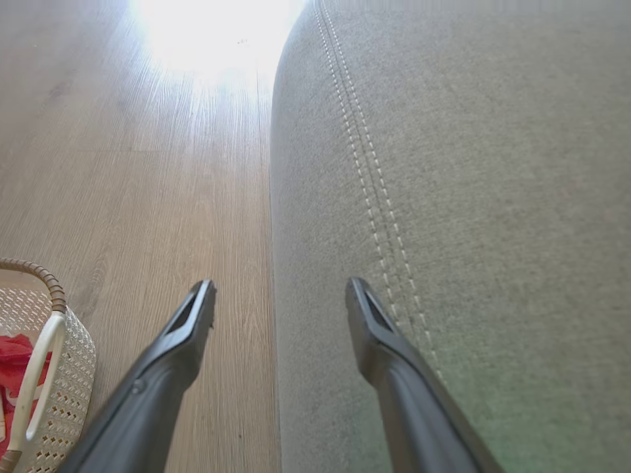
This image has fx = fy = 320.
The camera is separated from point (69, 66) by 0.765 metres.
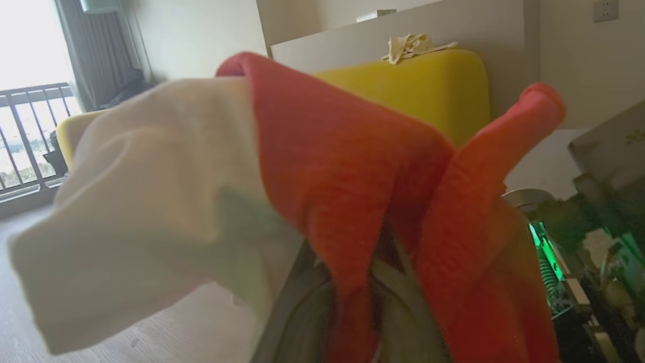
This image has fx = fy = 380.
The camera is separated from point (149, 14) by 3.244 metres.
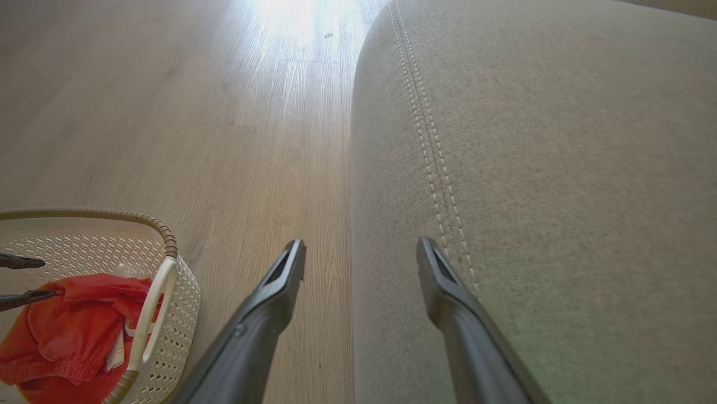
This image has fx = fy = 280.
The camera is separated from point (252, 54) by 0.858 metres.
